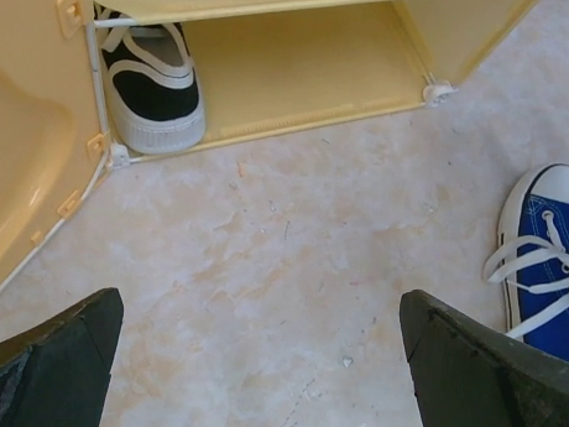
Between pixel x=332, y=303 and pixel x=469, y=379, which is nearer the lens?
pixel x=469, y=379
How far does the camera sit from pixel x=243, y=240 (centimetres)? Roughly is fine.
41
Straight-line distance, pixel x=243, y=240 to pixel x=10, y=349 (centimetres)? Roughly is fine.
32
How far away does pixel x=457, y=410 sit from the point where this was shot (centimetres)? Roughly is fine.
11
